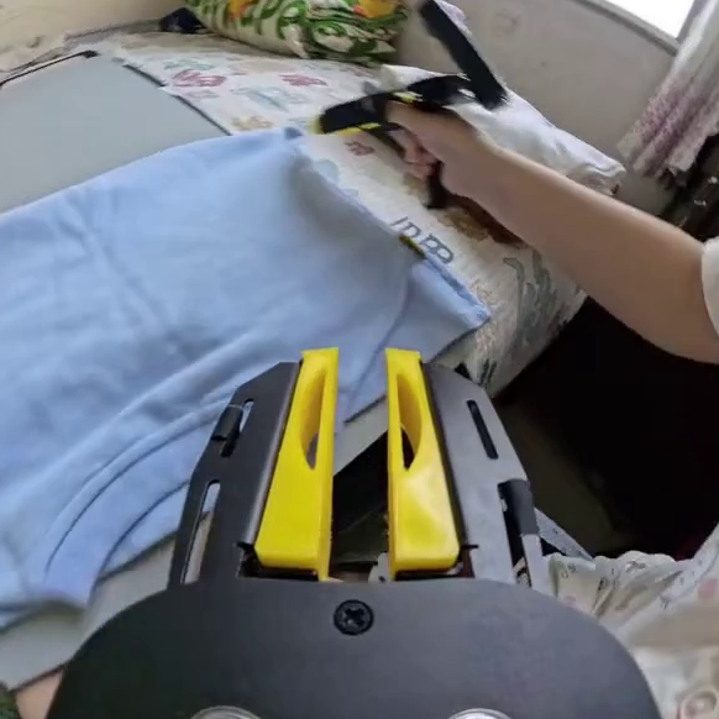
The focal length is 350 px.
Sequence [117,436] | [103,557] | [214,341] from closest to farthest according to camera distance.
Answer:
[103,557] → [117,436] → [214,341]

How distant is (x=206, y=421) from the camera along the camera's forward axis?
0.274 metres

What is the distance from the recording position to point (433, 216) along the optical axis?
58.0 cm

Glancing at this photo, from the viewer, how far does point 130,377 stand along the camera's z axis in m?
0.278

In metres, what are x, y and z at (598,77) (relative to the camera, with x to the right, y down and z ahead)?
(1.026, -1.190, 0.950)

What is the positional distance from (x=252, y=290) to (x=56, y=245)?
0.285 meters

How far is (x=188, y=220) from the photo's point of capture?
1.305 ft

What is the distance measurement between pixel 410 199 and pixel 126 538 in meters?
0.640

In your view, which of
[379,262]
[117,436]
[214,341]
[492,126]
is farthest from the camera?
[492,126]

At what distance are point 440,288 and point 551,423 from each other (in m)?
1.024

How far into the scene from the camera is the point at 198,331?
32.0 cm

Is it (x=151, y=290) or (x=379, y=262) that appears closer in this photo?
(x=151, y=290)

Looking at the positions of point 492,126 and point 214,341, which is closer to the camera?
point 214,341

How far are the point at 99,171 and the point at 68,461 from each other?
0.467 meters

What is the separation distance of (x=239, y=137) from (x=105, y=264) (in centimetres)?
35.3

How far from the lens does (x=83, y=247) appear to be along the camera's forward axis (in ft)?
1.106

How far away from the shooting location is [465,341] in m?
0.404

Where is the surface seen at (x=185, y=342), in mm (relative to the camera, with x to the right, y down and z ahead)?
(-168, -15, 310)

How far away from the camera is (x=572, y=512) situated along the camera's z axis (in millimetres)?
1066

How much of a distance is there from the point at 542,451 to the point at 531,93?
159.0cm

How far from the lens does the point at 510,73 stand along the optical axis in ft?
3.982

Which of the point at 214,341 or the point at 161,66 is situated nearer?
the point at 214,341

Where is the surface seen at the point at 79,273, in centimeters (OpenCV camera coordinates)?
(-32.7, -9.6, 31.8)
